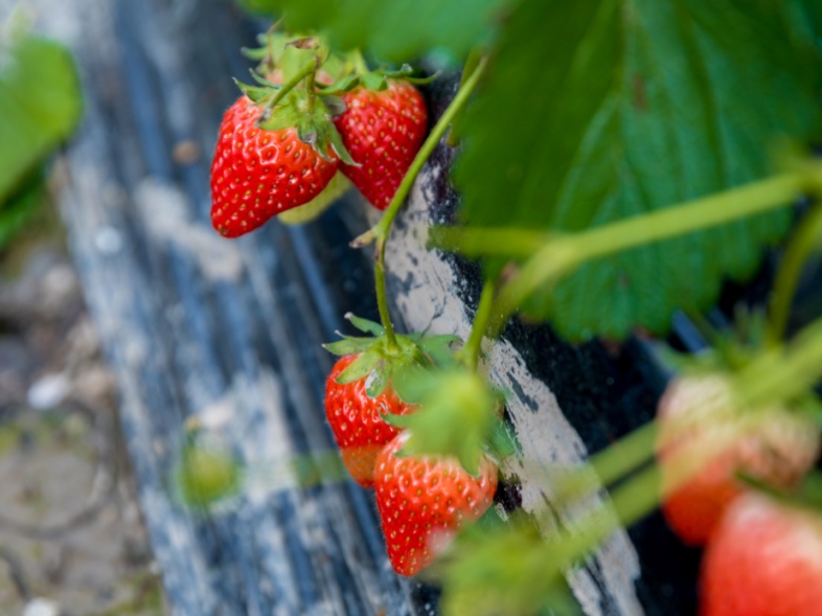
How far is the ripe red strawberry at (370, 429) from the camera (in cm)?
56.8
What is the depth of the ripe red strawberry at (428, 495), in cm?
54.9
